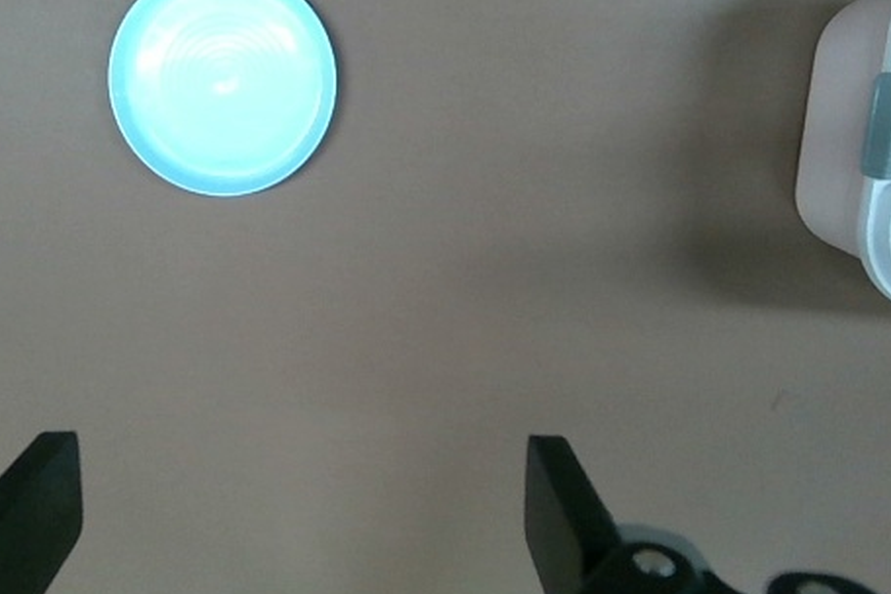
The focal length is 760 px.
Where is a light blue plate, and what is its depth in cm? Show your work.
Position in the image: (219, 57)
Edges: (110, 80), (335, 80)
Span in pixels = 335 - 110 = 225 px
Actual span ≈ 18.3 cm
Distance = focal length × actual span / span in pixels = 760 × 18.3 / 225 = 61.8 cm
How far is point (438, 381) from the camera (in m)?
0.652
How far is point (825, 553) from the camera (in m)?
0.656
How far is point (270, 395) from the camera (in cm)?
66.2
